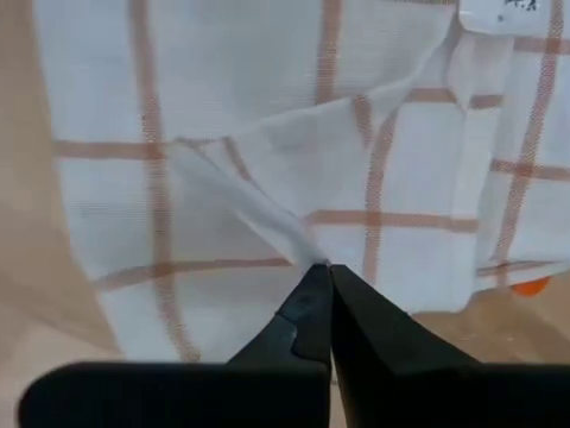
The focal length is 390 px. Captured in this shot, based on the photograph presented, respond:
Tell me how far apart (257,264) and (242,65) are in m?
0.078

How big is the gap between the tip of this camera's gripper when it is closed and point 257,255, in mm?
59

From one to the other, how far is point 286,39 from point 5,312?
0.521 feet

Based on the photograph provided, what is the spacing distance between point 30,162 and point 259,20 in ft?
0.334

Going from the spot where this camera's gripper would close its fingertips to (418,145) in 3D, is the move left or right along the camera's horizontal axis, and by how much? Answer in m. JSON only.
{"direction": "right", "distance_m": 0.040}

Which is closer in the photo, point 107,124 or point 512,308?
point 107,124

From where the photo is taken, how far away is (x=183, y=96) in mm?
141

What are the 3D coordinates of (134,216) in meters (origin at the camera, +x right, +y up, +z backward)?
(-0.059, -0.001, -0.153)

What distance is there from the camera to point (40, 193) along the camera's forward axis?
0.153 m

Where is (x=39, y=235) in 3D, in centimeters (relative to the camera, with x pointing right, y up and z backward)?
(-9.9, -0.9, -15.7)

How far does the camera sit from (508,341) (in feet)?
0.689

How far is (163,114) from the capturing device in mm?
142

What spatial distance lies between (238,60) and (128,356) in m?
0.130

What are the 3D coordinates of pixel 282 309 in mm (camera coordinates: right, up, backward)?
(0, -18, -73)

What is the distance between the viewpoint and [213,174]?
150 mm

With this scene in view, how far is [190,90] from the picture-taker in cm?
14.1

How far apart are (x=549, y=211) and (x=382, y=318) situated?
0.145 m

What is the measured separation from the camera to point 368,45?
0.458 feet

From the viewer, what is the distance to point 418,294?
0.556 ft

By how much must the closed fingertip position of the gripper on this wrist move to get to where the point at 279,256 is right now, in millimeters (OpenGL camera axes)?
(-16, 1, -54)

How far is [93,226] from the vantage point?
15.2 centimetres

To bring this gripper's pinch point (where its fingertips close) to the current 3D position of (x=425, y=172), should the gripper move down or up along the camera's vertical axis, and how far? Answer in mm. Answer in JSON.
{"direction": "up", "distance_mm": 35}

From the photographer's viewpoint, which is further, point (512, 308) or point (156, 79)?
point (512, 308)

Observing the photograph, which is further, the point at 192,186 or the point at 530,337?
the point at 530,337

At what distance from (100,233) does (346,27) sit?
12.1cm
